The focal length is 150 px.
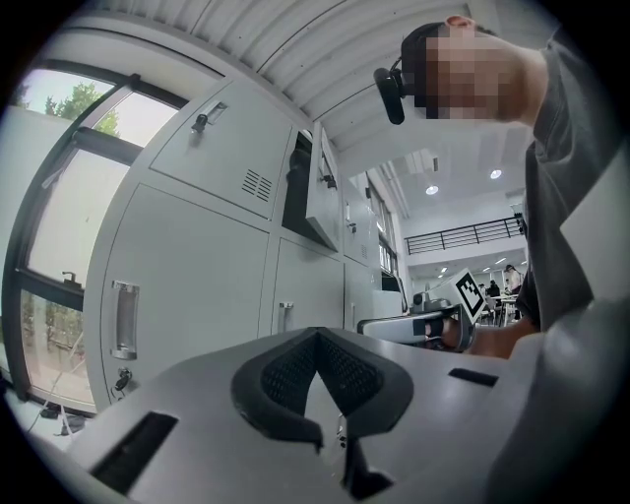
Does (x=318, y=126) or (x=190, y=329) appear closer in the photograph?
(x=190, y=329)

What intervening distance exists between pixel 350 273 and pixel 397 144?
1565 mm

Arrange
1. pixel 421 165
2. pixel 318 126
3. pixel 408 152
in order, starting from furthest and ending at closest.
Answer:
1. pixel 421 165
2. pixel 408 152
3. pixel 318 126

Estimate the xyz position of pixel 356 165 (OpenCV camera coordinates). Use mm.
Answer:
(498, -1014, 1533)

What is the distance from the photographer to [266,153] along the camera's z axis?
34.8 cm

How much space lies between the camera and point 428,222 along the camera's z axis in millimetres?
5353

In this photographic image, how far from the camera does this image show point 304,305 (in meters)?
0.369

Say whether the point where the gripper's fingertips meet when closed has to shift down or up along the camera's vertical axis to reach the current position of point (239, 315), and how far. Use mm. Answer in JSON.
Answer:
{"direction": "down", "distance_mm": 58}

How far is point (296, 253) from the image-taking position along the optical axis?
379mm

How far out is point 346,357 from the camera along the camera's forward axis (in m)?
0.073

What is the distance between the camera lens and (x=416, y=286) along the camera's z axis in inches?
214.93

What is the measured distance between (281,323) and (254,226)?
0.216 m

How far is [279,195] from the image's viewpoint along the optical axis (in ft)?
1.193

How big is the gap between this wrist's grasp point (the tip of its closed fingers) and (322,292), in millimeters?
328

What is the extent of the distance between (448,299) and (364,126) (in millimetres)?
1864

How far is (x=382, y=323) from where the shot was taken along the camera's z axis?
0.525ft

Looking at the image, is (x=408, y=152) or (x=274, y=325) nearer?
(x=274, y=325)

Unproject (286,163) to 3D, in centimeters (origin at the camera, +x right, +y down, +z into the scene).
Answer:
(-7.9, -26.9, 40.2)

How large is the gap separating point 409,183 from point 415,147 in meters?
4.513

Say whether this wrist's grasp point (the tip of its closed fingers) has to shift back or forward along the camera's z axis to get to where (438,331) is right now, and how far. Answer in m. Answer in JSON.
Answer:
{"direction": "forward", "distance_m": 0.034}

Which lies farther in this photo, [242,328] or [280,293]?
[280,293]

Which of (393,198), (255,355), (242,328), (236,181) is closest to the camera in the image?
(255,355)

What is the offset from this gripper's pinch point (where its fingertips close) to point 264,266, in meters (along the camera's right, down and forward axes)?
(-0.110, -0.028, 0.192)

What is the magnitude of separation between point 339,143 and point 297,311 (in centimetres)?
191.5

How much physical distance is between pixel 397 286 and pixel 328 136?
251.2 cm

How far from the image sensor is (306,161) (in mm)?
409

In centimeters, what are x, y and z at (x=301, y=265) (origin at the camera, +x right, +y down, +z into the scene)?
(-3.1, 3.0, 38.5)
